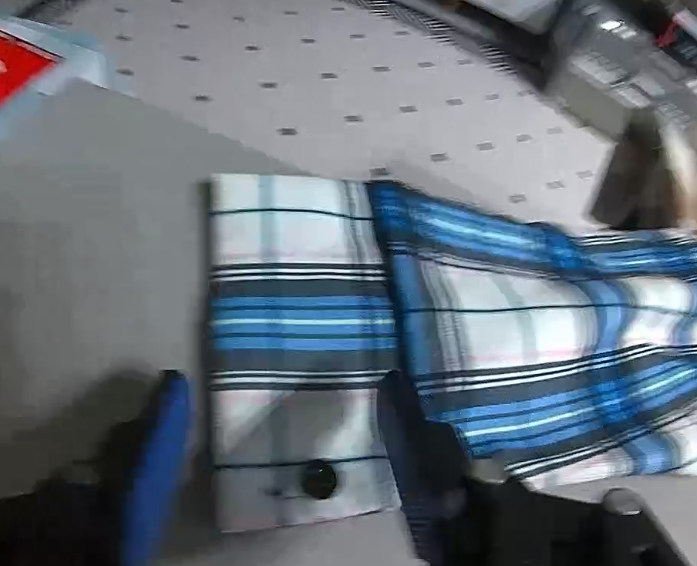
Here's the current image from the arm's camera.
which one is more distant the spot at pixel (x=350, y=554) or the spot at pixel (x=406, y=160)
spot at pixel (x=406, y=160)
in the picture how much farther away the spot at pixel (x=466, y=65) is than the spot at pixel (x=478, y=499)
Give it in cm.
102.5
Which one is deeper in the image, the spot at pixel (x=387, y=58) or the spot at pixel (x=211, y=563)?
spot at pixel (x=387, y=58)
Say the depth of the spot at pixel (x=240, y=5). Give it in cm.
99.1
